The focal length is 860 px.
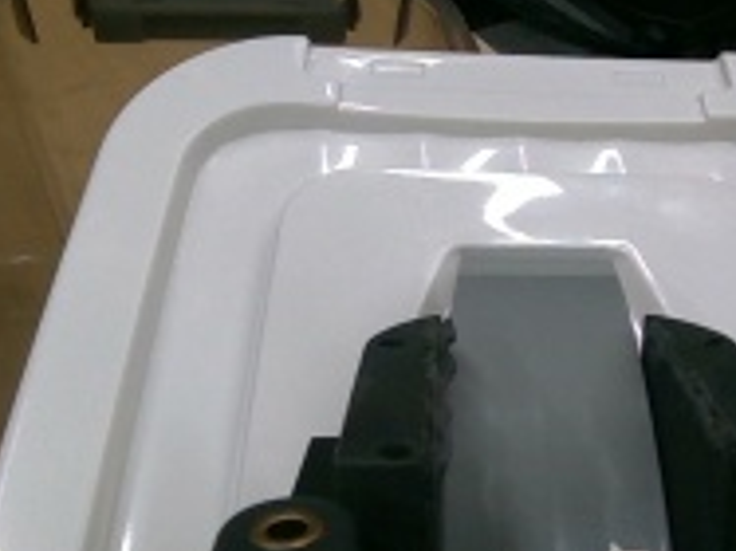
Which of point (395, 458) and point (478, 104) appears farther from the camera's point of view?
point (478, 104)

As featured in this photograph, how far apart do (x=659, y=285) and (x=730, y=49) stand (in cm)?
175.3

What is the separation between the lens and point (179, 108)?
182mm

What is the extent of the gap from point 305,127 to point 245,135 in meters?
0.012

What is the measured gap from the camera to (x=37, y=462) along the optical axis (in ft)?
0.391

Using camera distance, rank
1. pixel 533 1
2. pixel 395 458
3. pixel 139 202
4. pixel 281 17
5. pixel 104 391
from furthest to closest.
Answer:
pixel 533 1, pixel 281 17, pixel 139 202, pixel 104 391, pixel 395 458

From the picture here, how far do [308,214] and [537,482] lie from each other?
3.76 inches

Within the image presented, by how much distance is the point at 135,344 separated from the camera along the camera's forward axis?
0.140 m

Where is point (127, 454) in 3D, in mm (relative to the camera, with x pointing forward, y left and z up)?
(129, 35, -26)

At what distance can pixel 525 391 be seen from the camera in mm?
96

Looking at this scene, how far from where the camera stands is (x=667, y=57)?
65.64 inches

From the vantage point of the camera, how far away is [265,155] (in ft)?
0.592

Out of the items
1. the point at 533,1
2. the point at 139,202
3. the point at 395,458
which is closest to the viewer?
the point at 395,458

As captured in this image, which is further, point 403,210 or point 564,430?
point 403,210

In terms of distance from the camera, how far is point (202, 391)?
0.140 metres

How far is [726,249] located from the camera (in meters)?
0.168

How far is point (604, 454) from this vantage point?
0.088 m

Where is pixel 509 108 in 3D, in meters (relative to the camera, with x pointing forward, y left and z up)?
(0.183, -0.031, 0.036)

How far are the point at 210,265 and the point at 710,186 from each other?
0.344 ft

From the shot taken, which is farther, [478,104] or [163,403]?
[478,104]

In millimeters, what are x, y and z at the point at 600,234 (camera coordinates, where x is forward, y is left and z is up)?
(169, -47, 8)

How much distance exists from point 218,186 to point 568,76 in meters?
0.080

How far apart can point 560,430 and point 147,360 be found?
76 mm
